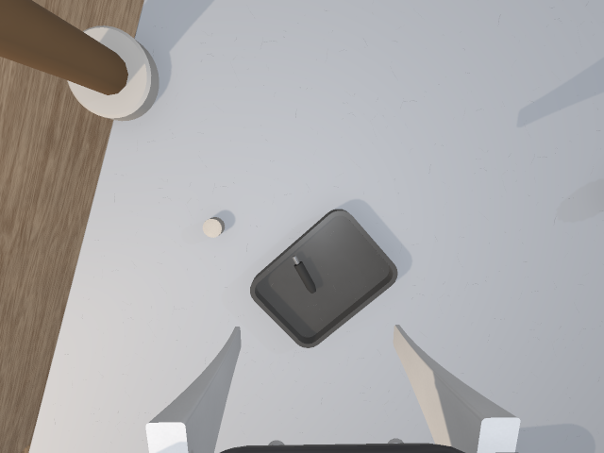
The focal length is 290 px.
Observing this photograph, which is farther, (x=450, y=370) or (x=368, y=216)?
(x=450, y=370)

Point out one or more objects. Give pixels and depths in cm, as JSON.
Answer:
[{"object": "plug", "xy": [304, 275], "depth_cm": 34.5}, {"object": "tray", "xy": [334, 275], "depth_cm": 35.7}, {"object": "cap", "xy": [213, 226], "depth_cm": 33.5}]

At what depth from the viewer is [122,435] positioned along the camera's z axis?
15.94 inches

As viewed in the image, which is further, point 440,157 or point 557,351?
point 557,351

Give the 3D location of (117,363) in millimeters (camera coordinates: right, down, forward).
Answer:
(-247, 184, 384)

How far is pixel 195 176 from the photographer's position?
0.337 metres

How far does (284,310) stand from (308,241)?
0.316 ft

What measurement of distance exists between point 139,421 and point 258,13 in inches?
21.25

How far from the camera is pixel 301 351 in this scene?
1.246 ft

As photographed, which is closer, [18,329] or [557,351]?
[557,351]

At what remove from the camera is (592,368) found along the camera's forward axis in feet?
1.258

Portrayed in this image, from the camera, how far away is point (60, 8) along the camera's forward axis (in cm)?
44.4

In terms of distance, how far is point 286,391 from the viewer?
39.1cm

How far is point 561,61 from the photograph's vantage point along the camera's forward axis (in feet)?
1.028

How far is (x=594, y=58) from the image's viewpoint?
31.3 centimetres

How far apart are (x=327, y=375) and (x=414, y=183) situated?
274 millimetres

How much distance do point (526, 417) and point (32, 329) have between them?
952 mm

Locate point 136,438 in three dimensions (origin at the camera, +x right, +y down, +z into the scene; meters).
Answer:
(-0.235, 0.300, 0.406)
